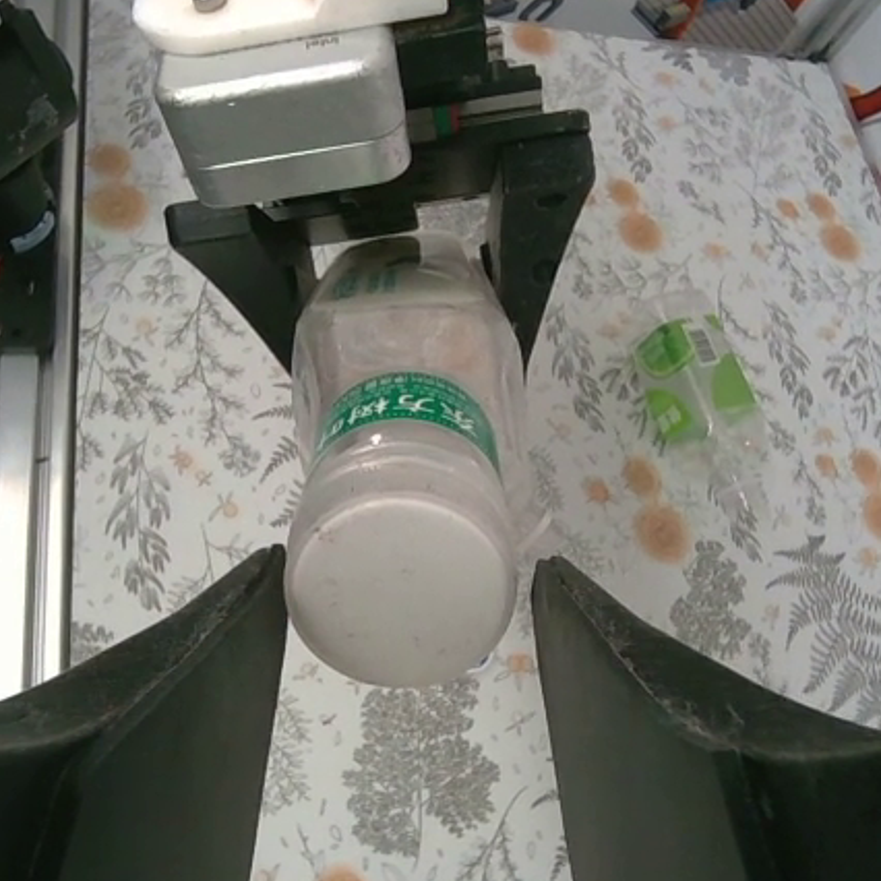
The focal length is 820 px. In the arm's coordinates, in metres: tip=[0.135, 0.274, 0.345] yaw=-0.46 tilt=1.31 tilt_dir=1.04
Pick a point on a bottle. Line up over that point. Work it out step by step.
Bottle: pixel (398, 418)
Where the gripper would land: (408, 570)
Error right in the image: about -0.003 m
Error up in the image: about 0.029 m
Image right, in the arm's axes = (cos(yaw), sin(yaw)) = (cos(-0.46), sin(-0.46)) = (0.896, -0.444)
Image up, in the arm's axes = (-sin(yaw), cos(yaw)) = (0.444, 0.896)
Move = error right * image right + error up * image up = -0.003 * (0.896, -0.444) + 0.029 * (0.444, 0.896) = (0.010, 0.027) m
Target = tip + move = (0.135, 0.274) + (0.010, 0.027) = (0.145, 0.301) m
Length of the move = sqrt(0.010^2 + 0.027^2) = 0.029 m
Lined up before the move (within 0.02 m)? 0.029 >= 0.02, so no
